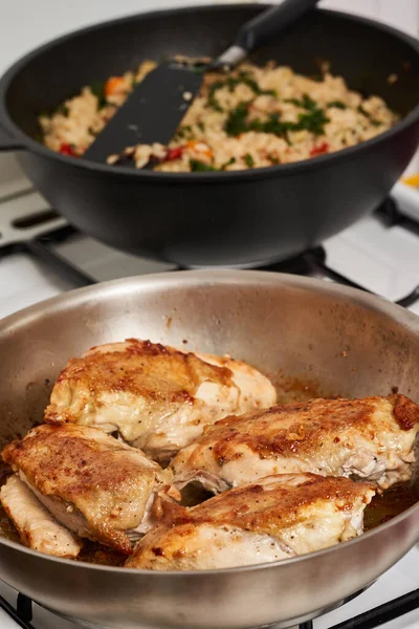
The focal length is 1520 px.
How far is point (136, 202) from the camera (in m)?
1.179
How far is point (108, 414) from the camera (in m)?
1.024
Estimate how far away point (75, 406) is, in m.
1.021
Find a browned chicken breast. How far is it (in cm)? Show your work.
Position in the image: (256, 524)
Edge pixels: (128, 560), (371, 497)
Apparent size = √((371 - 128)² + (560 - 497)²) = 251 px
Physical size ≈ 15.0 cm
Depth = focal length · physical size / apparent size = 1520 · 15.0 / 251 = 90.8 cm
